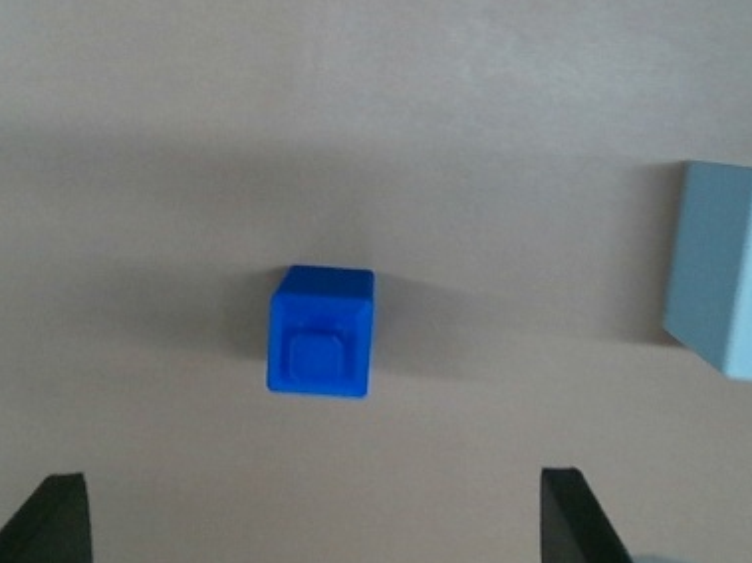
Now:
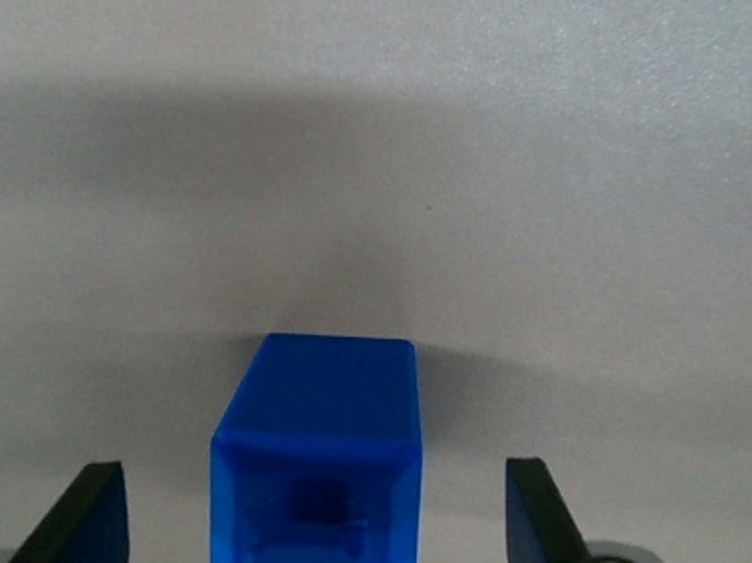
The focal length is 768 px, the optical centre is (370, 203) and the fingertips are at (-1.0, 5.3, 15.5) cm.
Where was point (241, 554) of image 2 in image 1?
[284, 353]
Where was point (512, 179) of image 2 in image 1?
[430, 181]
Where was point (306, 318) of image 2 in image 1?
[313, 256]
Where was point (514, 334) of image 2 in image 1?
[430, 267]
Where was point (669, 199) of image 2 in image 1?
[516, 194]
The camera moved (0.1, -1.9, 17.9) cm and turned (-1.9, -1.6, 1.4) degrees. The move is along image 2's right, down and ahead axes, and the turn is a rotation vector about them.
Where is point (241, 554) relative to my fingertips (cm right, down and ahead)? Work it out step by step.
Same point in image 1: (284, 353)
Lens distortion: small
Corrected for the turn = (284, 353) rotated by (1.9, 1.6, -1.4) degrees = (309, 328)
Shift in y = 328 − 554 = -226 px
Pixels from centre = 328 − 203 = 125 px
Depth = (focal length × move down − pixels from centre × move ahead) ÷ shift = (768 × (-1.9) − 125 × 17.9) ÷ (-226) = (-1459.2 − 2237.5) ÷ (-226) = -3696.7 ÷ (-226) = 16.4 cm
Right of the camera = (x − centre x) × depth ÷ focal length = (241 − 370) × 16.4 ÷ 768 = -2.8 cm
Down from the camera = (y − centre y) × depth ÷ focal length = (554 − 203) × 16.4 ÷ 768 = 7.5 cm
From the fingertips = (right, down, depth) − fingertips = (-2.8, 7.5, 16.4) − (-1.0, 5.3, 15.5) = (-1.8, 2.2, 0.9) cm
Would closing now pinch that exact spot? no
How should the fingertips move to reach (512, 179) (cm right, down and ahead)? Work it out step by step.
Same point in image 1: (430, 181)
Lens distortion: small
Corrected for the turn = (430, 181) rotated by (1.9, 1.6, -1.4) degrees = (451, 154)
Shift in x = 451 − 512 = -61 px
Pixels from centre = 451 − 370 = 81 px
Depth = (focal length × move right − pixels from centre × move ahead) ÷ shift = (768 × 0.1 − 81 × 17.9) ÷ (-61) = (76.8 − 1449.9) ÷ (-61) = -1373.1 ÷ (-61) = 22.5 cm
Right of the camera = (x − centre x) × depth ÷ focal length = (512 − 370) × 22.5 ÷ 768 = 4.2 cm
Down from the camera = (y − centre y) × depth ÷ focal length = (179 − 203) × 22.5 ÷ 768 = -0.7 cm
From the fingertips = (right, down, depth) − fingertips = (4.2, -0.7, 22.5) − (-1.0, 5.3, 15.5) = (5.2, -6.0, 7.0) cm
Would closing now pinch that exact spot? no
